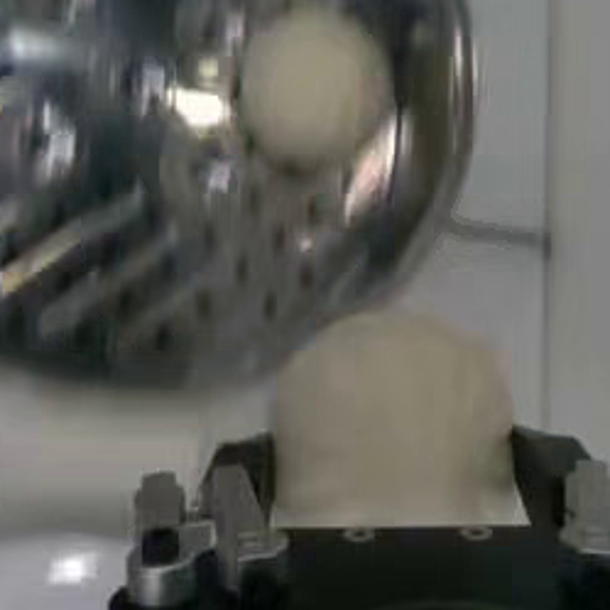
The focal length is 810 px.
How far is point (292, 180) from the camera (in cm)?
40.4
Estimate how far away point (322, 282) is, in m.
0.386
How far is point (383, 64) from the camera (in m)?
0.386
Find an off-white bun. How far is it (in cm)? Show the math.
Pixel: (314, 82)
Edge pixels: (257, 142), (366, 32)
Size in pixels = √((366 - 257)² + (142 - 32)²) = 155 px
Actual size ≈ 7.4 cm
Depth = focal length × actual size / size in pixels = 810 × 7.4 / 155 = 38.7 cm
